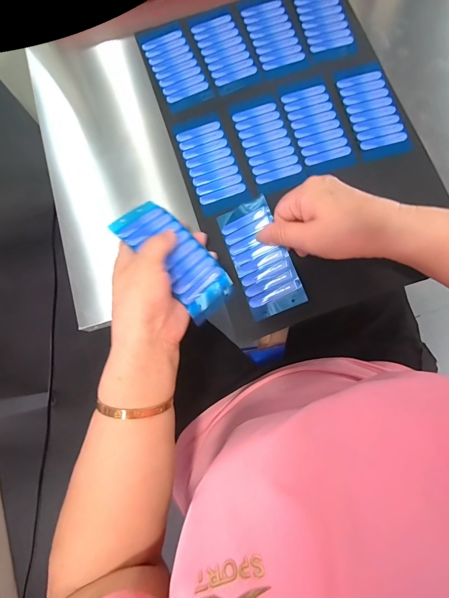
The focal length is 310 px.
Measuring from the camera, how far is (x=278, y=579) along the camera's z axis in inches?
5.87

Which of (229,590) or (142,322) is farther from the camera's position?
(142,322)

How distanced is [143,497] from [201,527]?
9.1 cm

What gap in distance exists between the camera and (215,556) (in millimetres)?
161

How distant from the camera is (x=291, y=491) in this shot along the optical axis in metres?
0.186

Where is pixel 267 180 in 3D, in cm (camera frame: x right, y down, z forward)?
(4.7, -12.9, 34.1)

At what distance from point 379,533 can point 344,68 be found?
17.40 inches

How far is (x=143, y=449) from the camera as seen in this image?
0.249 meters

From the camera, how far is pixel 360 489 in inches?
6.86

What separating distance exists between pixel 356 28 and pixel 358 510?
48.9 cm

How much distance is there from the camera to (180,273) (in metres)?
0.288

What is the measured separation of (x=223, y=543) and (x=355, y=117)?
0.409 metres

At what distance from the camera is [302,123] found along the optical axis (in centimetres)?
35.4

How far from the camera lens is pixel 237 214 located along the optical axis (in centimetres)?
33.1

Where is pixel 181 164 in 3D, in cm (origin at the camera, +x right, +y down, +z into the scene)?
(-4.9, -15.2, 35.3)

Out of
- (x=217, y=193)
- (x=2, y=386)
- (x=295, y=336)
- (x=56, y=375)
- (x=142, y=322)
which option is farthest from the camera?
(x=2, y=386)

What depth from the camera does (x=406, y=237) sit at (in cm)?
23.7

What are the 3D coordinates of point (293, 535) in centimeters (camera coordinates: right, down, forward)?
(3.6, 12.4, 16.4)

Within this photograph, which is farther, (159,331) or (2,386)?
(2,386)

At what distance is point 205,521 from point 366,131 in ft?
1.291

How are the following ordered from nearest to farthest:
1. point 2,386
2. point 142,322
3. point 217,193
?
point 142,322 < point 217,193 < point 2,386

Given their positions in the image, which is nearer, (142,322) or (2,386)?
(142,322)

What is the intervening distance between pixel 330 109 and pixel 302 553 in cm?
40.3
